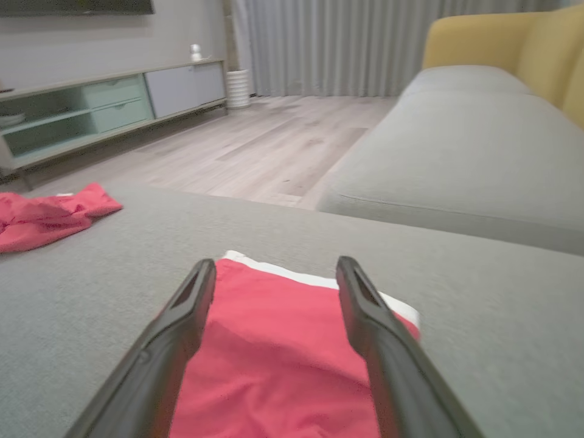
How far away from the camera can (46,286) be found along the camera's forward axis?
295 millimetres

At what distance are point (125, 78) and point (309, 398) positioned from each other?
2423mm

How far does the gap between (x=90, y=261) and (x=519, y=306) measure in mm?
428

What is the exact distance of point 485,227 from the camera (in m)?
0.474

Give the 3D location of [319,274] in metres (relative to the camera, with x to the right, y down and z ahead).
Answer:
(0.026, 0.053, 0.285)

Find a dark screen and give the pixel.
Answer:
[63, 6]

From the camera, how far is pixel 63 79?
196.7 centimetres

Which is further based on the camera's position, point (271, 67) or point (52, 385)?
point (271, 67)

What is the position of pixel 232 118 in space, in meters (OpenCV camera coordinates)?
(-0.574, -0.965, 2.928)

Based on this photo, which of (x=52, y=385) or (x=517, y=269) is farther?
(x=517, y=269)

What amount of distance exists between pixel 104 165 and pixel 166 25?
1541mm

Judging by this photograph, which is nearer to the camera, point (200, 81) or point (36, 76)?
point (36, 76)

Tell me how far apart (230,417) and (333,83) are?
3.876 meters

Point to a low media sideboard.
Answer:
(83, 109)

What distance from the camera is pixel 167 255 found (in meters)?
0.329

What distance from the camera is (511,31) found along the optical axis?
82.44 inches

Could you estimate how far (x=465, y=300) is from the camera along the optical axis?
9.96 inches

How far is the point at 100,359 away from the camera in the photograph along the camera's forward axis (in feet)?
0.706

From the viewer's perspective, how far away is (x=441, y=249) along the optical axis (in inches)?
12.96
